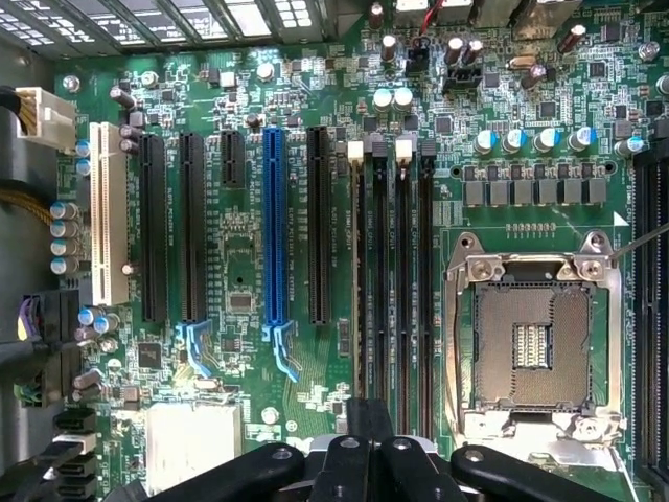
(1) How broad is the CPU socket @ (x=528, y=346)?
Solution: About 7.8 cm.
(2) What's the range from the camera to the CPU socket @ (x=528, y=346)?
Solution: About 18.5 cm.
